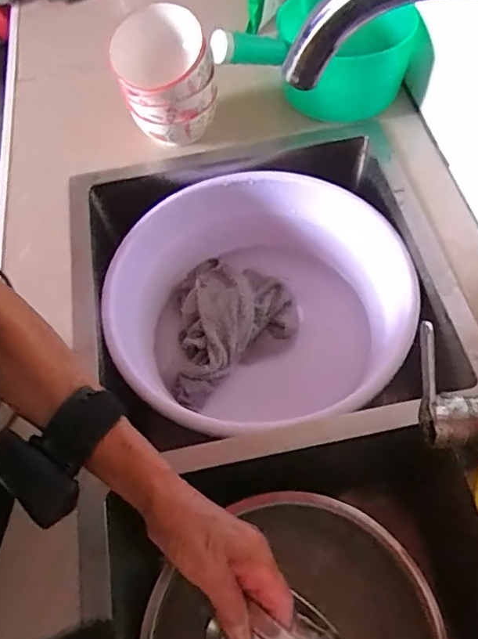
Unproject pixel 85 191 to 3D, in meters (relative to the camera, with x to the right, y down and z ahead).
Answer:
(-0.199, -0.166, 0.700)

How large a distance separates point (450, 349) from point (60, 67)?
719 mm

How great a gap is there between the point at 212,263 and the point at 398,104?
0.344 meters

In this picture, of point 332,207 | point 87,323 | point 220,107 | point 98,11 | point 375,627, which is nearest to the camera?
point 375,627

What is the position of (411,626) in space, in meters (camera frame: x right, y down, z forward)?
(0.157, 0.278, 0.483)

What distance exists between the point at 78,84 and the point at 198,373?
1.623ft

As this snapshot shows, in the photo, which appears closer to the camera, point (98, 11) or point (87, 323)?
point (87, 323)

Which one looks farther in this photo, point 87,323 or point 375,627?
point 87,323

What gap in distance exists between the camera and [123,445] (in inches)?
14.84

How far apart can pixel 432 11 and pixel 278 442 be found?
0.545 metres

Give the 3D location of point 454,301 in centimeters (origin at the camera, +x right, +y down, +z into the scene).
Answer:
(23.5, -2.0, 58.0)

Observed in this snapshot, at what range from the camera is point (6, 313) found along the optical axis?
1.210 ft

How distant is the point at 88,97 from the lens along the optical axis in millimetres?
820

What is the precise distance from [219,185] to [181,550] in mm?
499

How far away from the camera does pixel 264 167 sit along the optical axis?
2.370 feet

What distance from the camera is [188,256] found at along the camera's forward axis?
0.785m

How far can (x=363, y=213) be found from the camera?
2.276 feet

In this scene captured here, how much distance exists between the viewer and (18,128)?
2.568ft

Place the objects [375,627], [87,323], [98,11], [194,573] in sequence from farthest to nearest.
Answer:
[98,11] → [87,323] → [375,627] → [194,573]

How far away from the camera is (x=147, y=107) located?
2.152ft

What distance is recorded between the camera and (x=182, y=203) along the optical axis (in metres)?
0.732

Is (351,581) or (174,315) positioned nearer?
(351,581)

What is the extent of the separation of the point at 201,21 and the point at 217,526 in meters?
0.573
